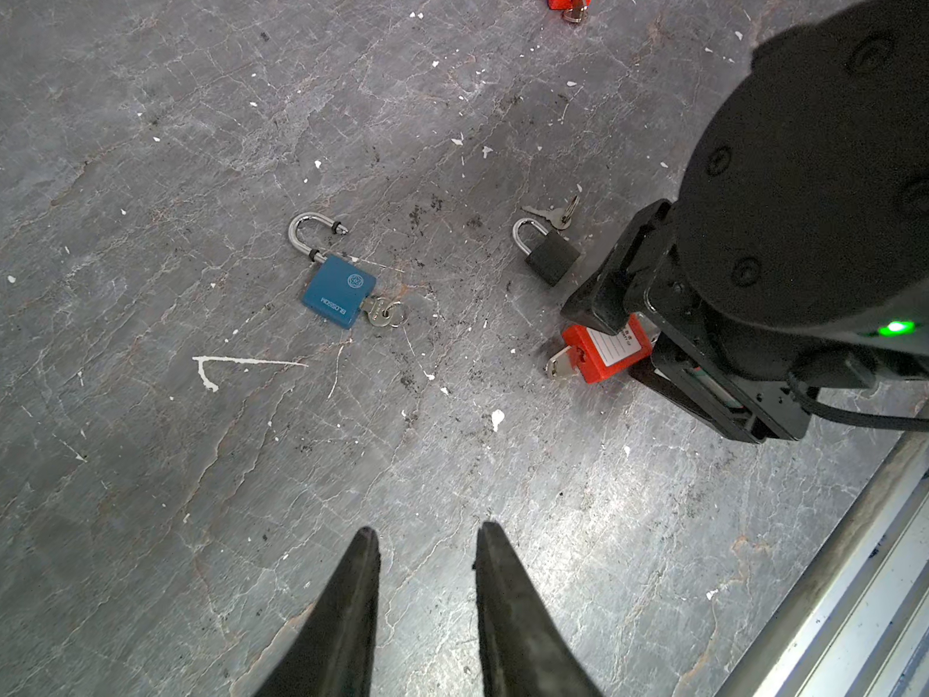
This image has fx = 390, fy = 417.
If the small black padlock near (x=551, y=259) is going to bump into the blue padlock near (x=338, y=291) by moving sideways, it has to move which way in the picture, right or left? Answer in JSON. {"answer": "left"}
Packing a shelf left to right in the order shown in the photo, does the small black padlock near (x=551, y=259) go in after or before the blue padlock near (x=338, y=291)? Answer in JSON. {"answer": "after"}
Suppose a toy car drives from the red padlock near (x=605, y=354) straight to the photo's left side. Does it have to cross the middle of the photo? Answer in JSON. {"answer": "yes"}
